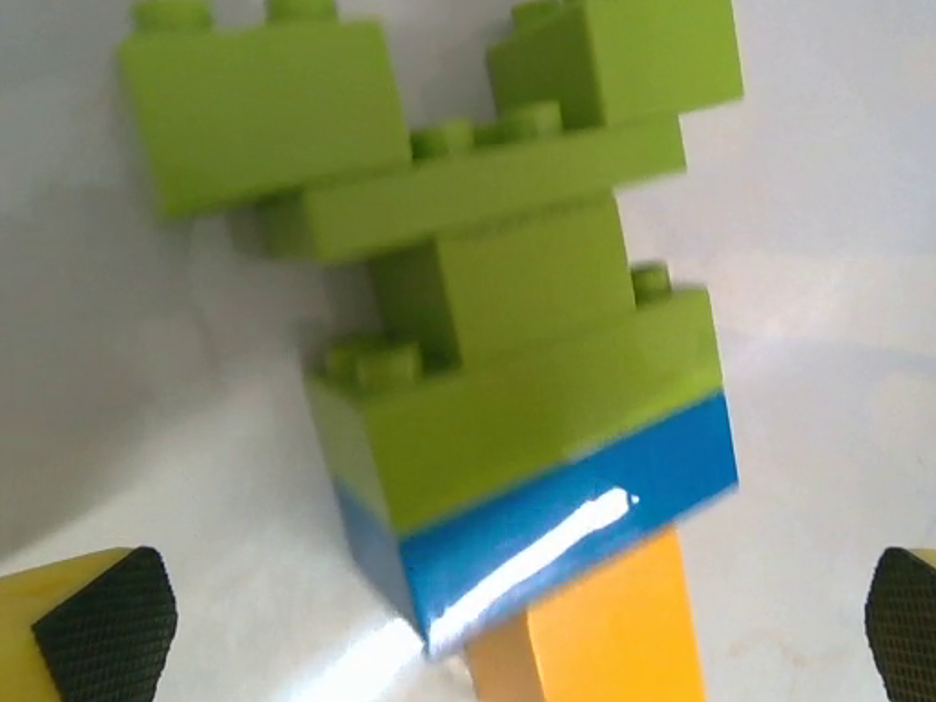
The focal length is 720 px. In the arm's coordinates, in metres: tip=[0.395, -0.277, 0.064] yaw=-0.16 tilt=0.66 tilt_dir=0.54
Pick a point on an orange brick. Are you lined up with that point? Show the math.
Orange brick: at (590, 673)
Where the gripper would land if it went straight down: (476, 555)
Gap right in the picture ≈ 0.021 m
Gap up in the picture ≈ -0.024 m
Picture right, in the arm's axes = (cos(yaw), sin(yaw)) = (cos(-0.16), sin(-0.16)) = (0.987, -0.159)
Picture up, in the arm's axes = (-sin(yaw), cos(yaw)) = (0.159, 0.987)
Move = gap right × picture right + gap up × picture up = 0.021 × (0.987, -0.159) + (-0.024) × (0.159, 0.987) = (0.017, -0.027) m
Goal = tip + move = (0.395, -0.277) + (0.017, -0.027) = (0.412, -0.304) m
Distance to move = √(0.017² + (-0.027)²) = 0.032 m
Lined up (within 0.02 m)? 0.032 ≥ 0.02, so no
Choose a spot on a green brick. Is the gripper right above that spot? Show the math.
Green brick: at (254, 113)
Where the gripper would land if it went straight down: (476, 555)
Gap right in the picture ≈ -0.029 m
Gap up in the picture ≈ 0.061 m
Picture right, in the arm's axes = (cos(yaw), sin(yaw)) = (cos(-0.16), sin(-0.16)) = (0.987, -0.159)
Picture up, in the arm's axes = (-sin(yaw), cos(yaw)) = (0.159, 0.987)
Move = gap right × picture right + gap up × picture up = -0.029 × (0.987, -0.159) + 0.061 × (0.159, 0.987) = (-0.019, 0.065) m
Goal = tip + move = (0.395, -0.277) + (-0.019, 0.065) = (0.376, -0.212) m
Distance to move = √((-0.019)² + 0.065²) = 0.068 m
Lined up (within 0.02 m)? 0.068 ≥ 0.02, so no
